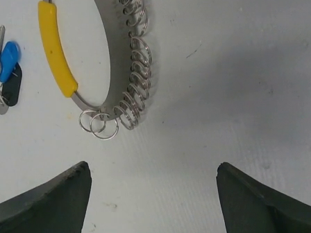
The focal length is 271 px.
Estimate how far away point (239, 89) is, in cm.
17.3
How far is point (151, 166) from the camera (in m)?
0.222
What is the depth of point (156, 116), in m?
0.206
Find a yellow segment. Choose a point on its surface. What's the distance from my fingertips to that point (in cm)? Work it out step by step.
Where the fingertips would meet: pixel (153, 168), depth ≈ 14.9 cm
Yellow segment: pixel (56, 48), depth ≈ 23.0 cm
Forward = object depth − fingertip depth = 23.0 − 14.9 = 8.1 cm
Right of the fingertips ≈ -8.4 cm
Down from the fingertips ≈ -9.3 cm
Distance = √(forward² + right² + down²) = √(8.1² + (-8.4)² + (-9.3)²) = 14.9 cm
